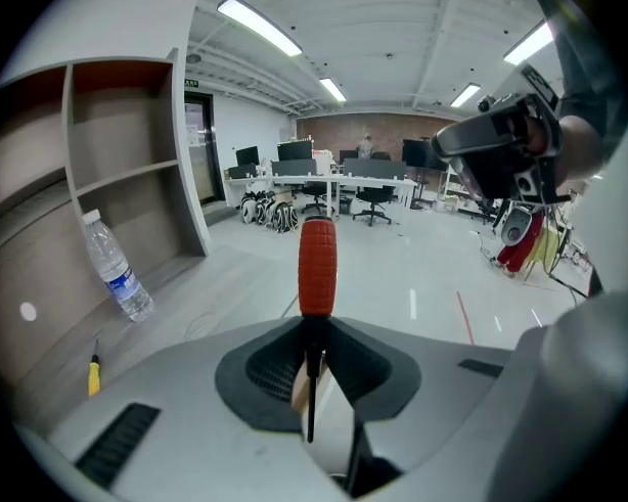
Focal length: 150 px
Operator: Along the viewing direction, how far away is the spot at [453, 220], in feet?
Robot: 9.2
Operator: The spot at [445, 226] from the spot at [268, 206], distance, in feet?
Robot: 11.0
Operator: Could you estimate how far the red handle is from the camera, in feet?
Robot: 0.3
